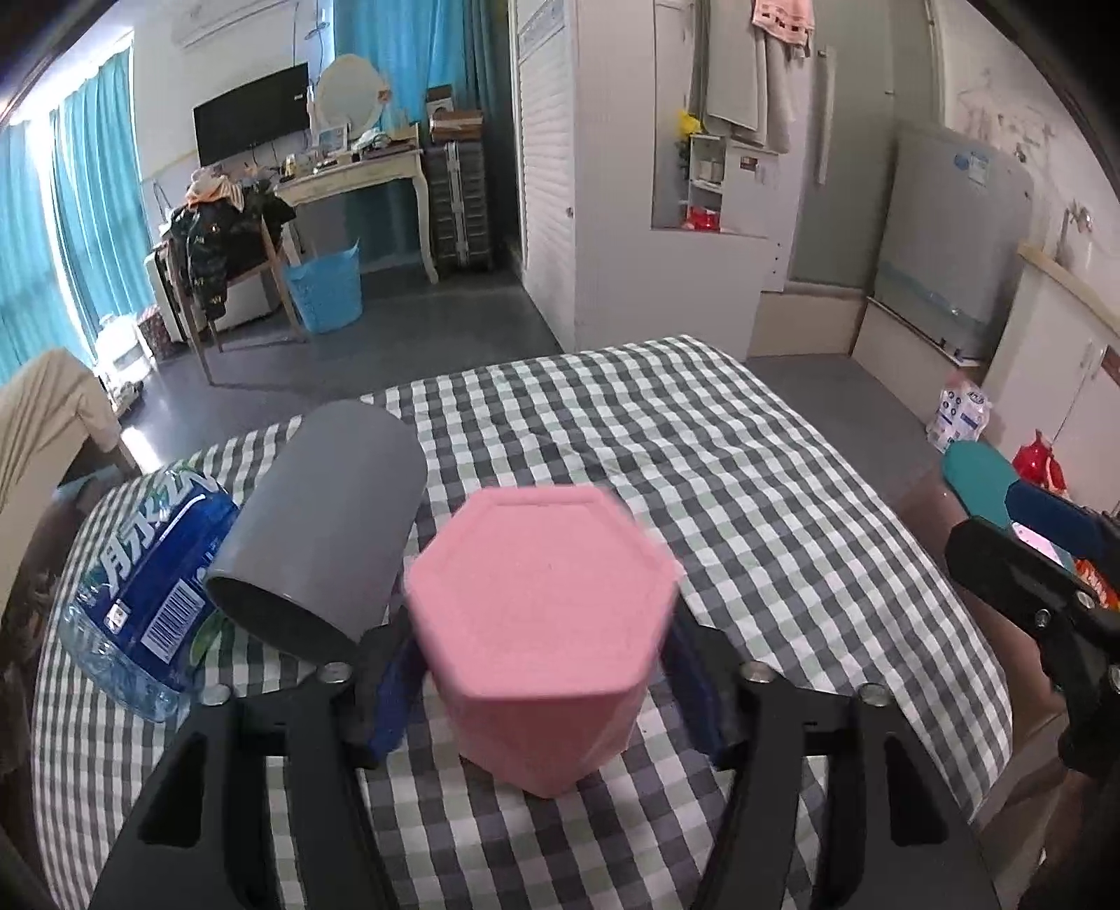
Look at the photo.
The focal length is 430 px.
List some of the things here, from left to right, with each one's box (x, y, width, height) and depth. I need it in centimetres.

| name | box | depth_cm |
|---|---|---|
| gray cylindrical cup | [206, 400, 221, 264] | 12.1 |
| blue plastic basket | [286, 244, 77, 90] | 149.9 |

